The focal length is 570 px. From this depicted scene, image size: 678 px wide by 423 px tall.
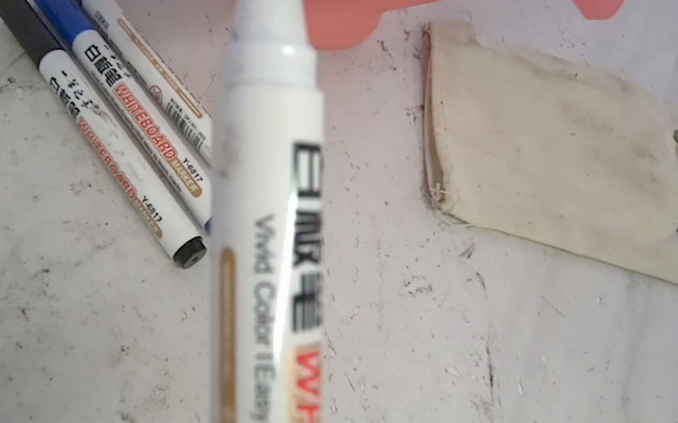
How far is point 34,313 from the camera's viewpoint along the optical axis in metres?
0.191

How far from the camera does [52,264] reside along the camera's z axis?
202 millimetres

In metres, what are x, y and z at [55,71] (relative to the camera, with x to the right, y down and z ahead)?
(-0.118, -0.054, 0.225)

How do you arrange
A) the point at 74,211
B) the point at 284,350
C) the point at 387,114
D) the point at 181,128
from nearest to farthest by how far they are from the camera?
1. the point at 284,350
2. the point at 74,211
3. the point at 181,128
4. the point at 387,114

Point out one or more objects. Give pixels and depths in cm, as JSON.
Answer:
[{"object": "white pen", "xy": [271, 217], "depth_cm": 6.2}, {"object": "cream glove", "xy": [602, 175], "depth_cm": 33.9}]

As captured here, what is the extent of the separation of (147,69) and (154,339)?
0.365 ft

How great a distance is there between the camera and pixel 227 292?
6.2cm

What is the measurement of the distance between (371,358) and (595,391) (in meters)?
0.112

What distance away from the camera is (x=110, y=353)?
196mm

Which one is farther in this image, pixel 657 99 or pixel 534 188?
pixel 657 99

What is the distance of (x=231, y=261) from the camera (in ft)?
0.204

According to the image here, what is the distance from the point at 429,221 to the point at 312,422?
22.5cm

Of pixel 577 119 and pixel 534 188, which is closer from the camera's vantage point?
pixel 534 188

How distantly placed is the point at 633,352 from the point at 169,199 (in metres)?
0.232

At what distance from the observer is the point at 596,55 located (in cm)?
41.2

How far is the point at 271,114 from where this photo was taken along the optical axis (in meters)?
0.062

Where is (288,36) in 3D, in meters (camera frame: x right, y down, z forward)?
(-0.006, -0.018, 0.065)

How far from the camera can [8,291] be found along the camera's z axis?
0.191 m
